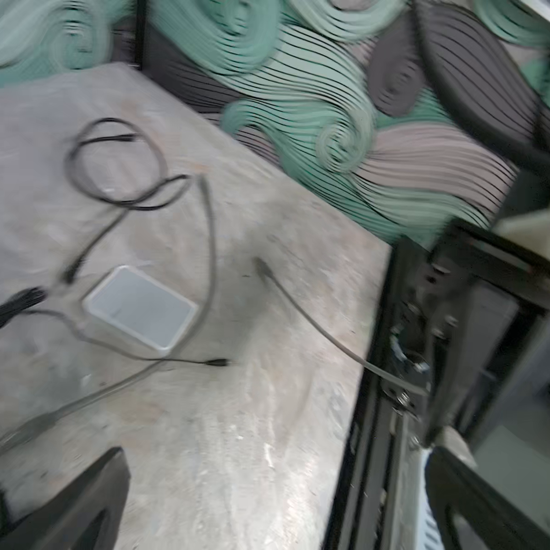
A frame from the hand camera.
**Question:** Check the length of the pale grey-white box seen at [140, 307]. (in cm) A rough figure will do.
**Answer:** 11 cm.

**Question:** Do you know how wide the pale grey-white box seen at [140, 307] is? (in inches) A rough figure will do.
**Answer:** 3 in.

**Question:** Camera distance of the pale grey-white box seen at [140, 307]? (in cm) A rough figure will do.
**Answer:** 35 cm.

